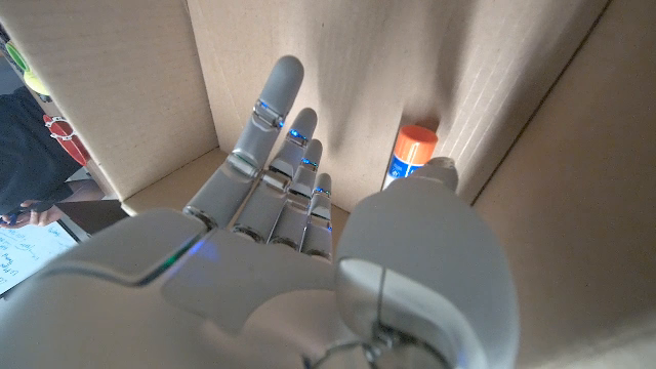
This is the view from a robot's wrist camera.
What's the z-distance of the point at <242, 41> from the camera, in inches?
approx. 8.3 in
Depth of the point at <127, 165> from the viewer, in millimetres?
approx. 223 mm
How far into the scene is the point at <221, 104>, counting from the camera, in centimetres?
approx. 26.5 cm
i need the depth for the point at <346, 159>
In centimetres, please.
approx. 22.3 cm
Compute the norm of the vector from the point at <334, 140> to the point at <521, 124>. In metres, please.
approx. 0.138 m
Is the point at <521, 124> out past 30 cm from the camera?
no
